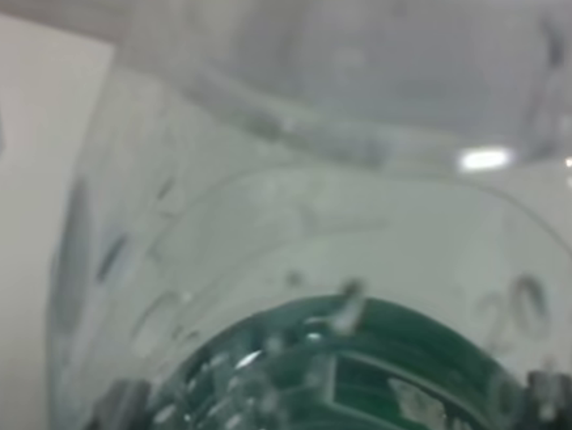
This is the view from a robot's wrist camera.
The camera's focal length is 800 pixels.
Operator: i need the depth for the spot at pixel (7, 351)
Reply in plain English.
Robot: 25.1 centimetres or so.
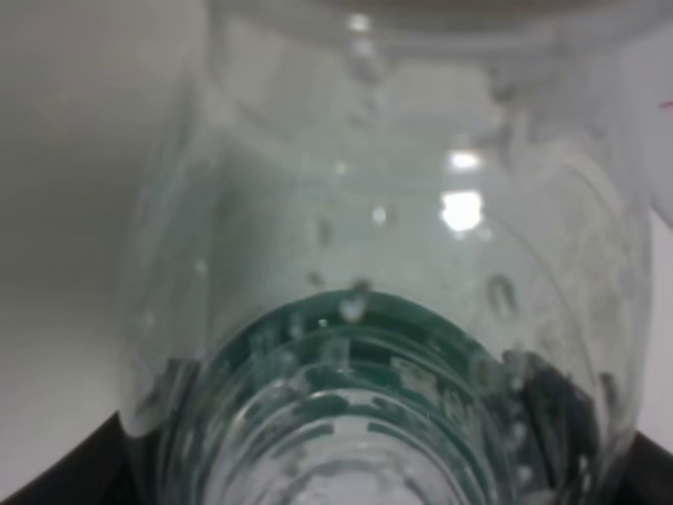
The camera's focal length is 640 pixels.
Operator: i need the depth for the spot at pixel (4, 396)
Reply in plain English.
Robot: 19.7 centimetres or so.
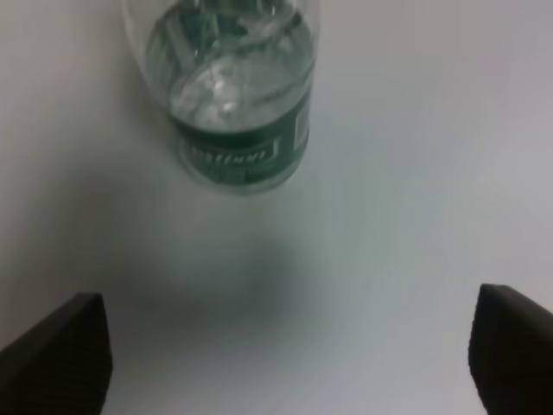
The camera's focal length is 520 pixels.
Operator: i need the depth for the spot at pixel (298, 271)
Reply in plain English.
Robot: 24.0 centimetres or so.
